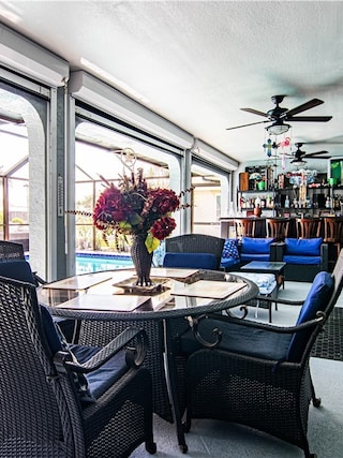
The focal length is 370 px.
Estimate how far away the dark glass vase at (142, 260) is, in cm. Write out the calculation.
Edges: (138, 234), (146, 285)
Actual size ~ 30.9 cm
Size in pixels = sqrt((146 - 138)**2 + (285 - 234)**2) = 52 px
Distance = focal length * actual size / size in pixels = 370 * 30.9 / 52 = 219.9 cm
